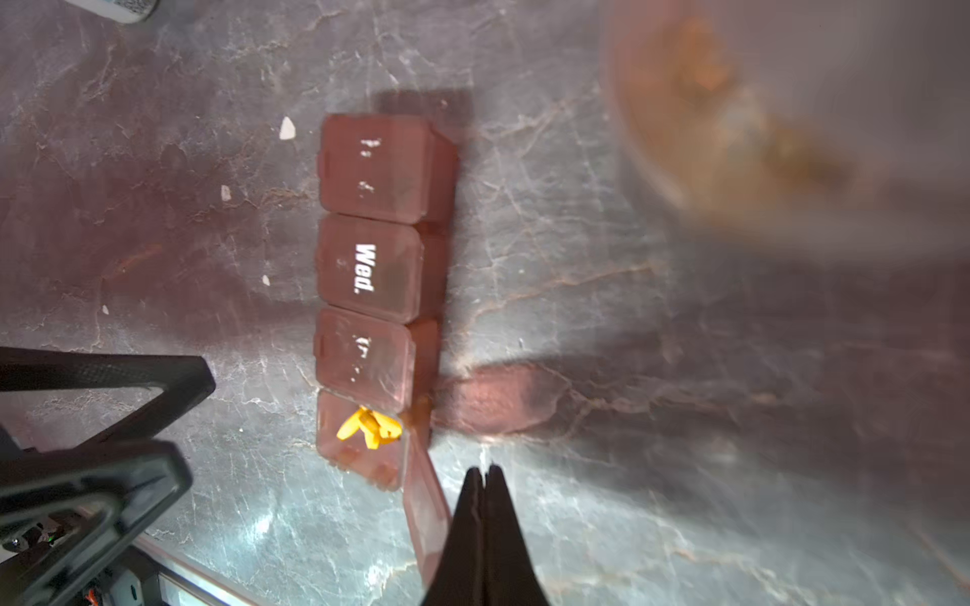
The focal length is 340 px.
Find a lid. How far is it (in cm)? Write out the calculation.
Pixel: (369, 253)
Endpoints: (363, 312), (377, 221)
Size in pixels = √((377 - 363)² + (312 - 221)²) = 92 px
True size ≈ 2.8 cm
Depth = focal length × true size / size in pixels = 340 × 2.8 / 92 = 10.3 cm
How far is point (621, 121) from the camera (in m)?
0.096
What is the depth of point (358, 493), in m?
0.156
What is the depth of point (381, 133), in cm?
9.9
